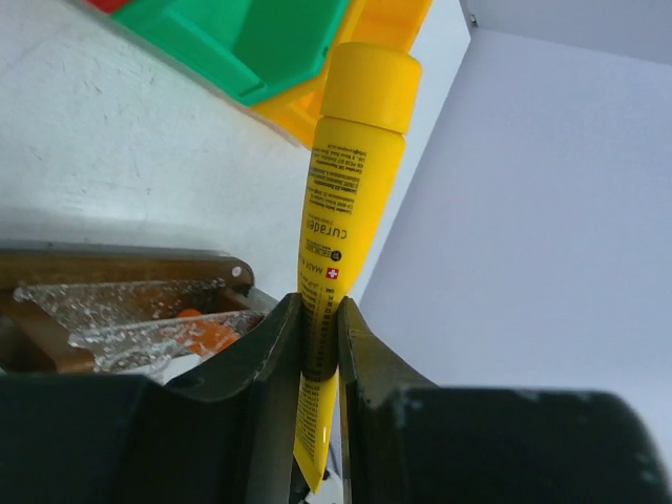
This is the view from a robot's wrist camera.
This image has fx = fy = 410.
> what's the real distance the yellow toothpaste at (352,179) to the spot at (590,148)
(a) 15in
(b) 29in
b
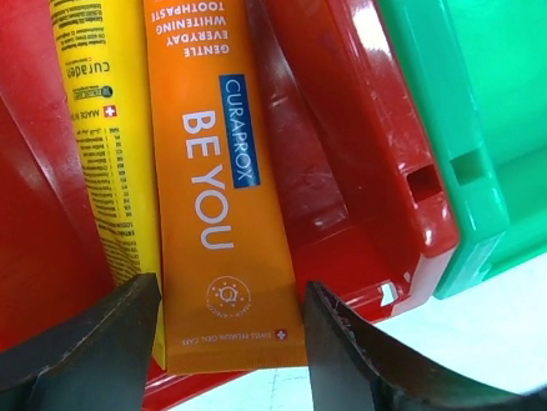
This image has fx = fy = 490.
> what's the real distance the spot at (103,43) to the yellow toothpaste at (104,126)
Measure in inches. A rough figure will do.
1in
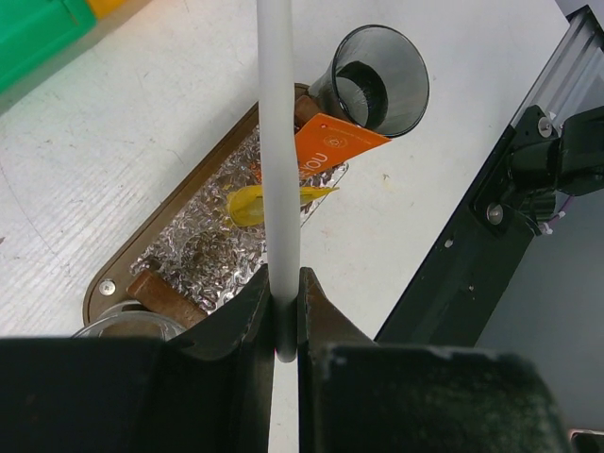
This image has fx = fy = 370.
> what's the real distance the orange toothpaste tube at (335,142) to the yellow wedge-shaped toothpaste tube at (251,203)
(a) 2in
(b) 3in
b
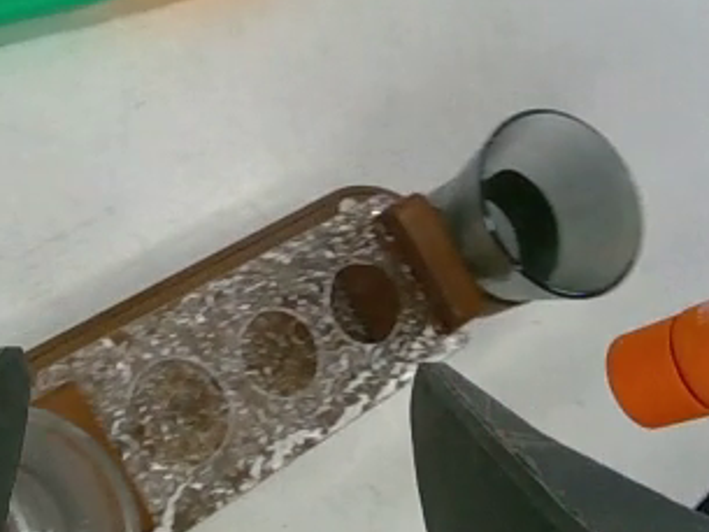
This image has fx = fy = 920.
> what's the real distance the spot at (314,187) to the spot at (301,482)
(a) 13in
(b) 6in
b
